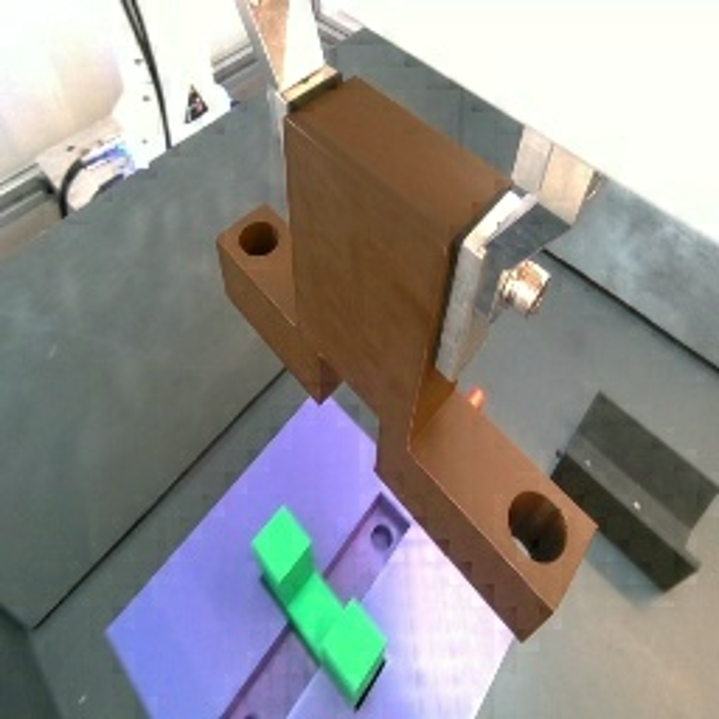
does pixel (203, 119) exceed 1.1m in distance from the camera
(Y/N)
N.

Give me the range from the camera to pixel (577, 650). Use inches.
14.7in.

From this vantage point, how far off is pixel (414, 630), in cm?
33.1cm.

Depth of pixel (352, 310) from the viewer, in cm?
15.6cm.

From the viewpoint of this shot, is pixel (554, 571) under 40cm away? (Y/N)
Y.

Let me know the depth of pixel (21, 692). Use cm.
33.0cm.

